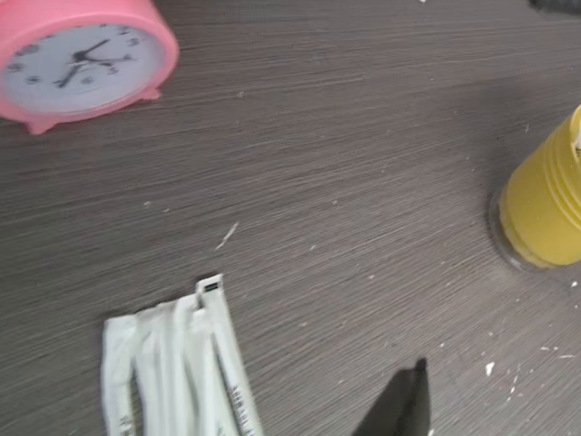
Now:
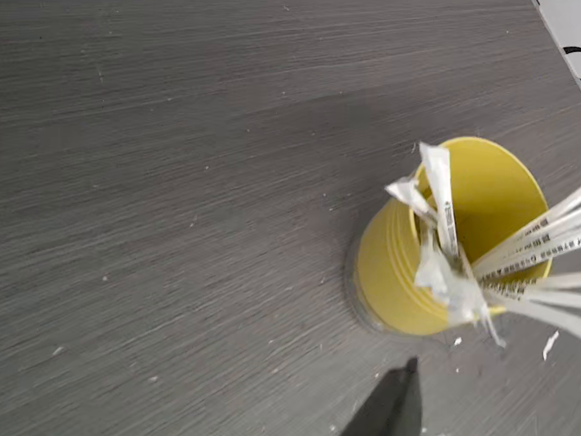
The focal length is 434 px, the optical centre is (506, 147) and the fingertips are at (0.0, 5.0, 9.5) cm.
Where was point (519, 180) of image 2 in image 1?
out of view
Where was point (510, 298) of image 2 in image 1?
out of view
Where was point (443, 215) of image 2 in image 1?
out of view
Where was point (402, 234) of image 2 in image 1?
[563, 164]
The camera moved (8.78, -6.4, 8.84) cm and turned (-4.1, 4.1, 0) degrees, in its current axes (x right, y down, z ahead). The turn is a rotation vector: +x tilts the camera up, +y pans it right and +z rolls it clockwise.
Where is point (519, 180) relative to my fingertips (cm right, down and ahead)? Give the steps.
Same point in image 1: out of view, so can't triangulate
Estimated depth ≈ 33.8 cm
Right of the camera ≈ 1.0 cm
Down from the camera ≈ 2.4 cm
Offset = (right, down, depth) - fingertips = (1.0, 2.4, 33.8) - (0.0, 5.0, 9.5) = (1.0, -2.6, 24.3) cm
Between the fingers? no
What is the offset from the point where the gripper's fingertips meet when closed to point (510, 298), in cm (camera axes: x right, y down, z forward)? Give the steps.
Same point in image 1: out of view, so can't triangulate
Estimated depth ≈ 28.0 cm
Right of the camera ≈ 0.3 cm
Down from the camera ≈ 9.1 cm
Offset = (right, down, depth) - fingertips = (0.3, 9.1, 28.0) - (0.0, 5.0, 9.5) = (0.3, 4.1, 18.5) cm
Between the fingers? no
